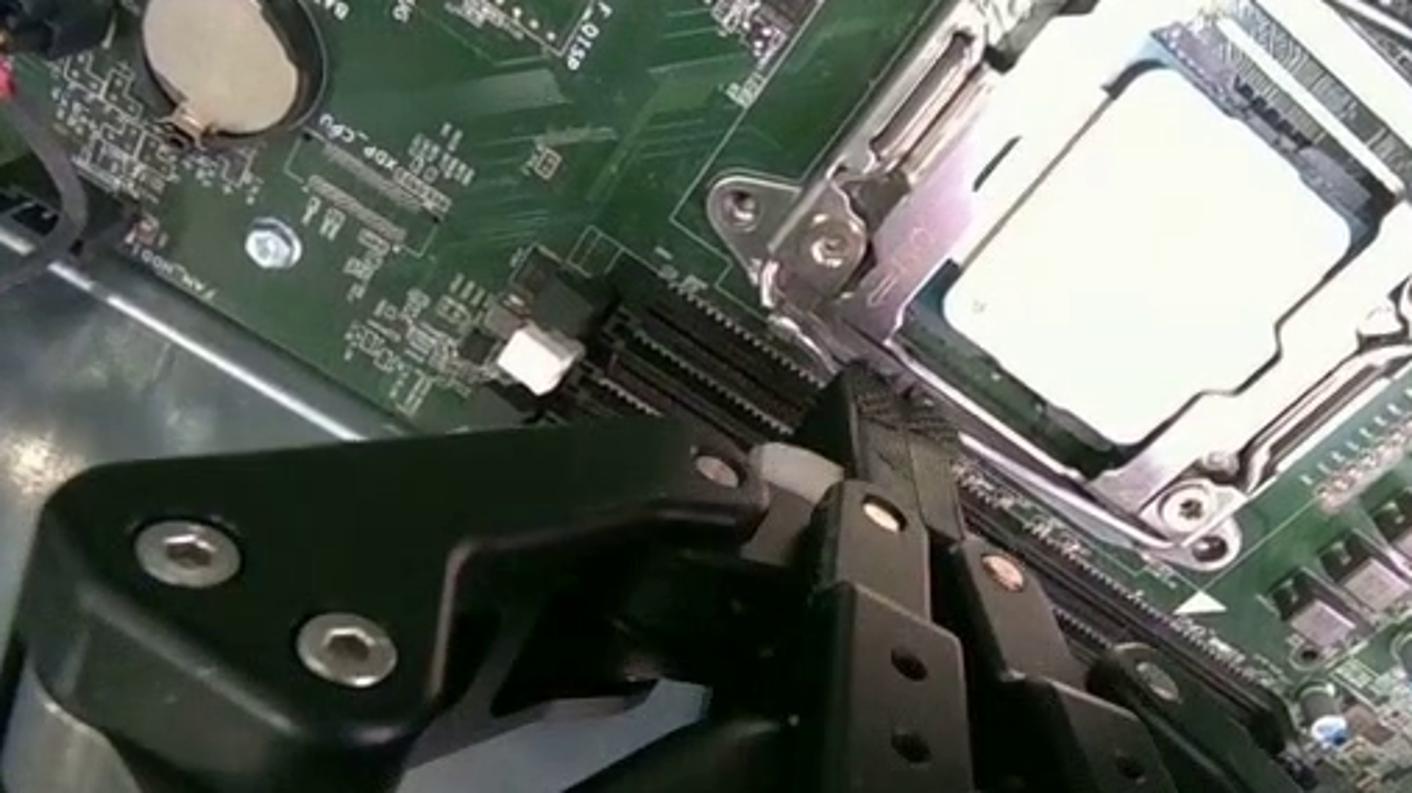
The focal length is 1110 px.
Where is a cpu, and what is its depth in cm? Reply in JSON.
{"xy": [1151, 240], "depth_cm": 14.5}
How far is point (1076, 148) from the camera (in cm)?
13.9
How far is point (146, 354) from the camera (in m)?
0.16
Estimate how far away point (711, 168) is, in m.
0.15
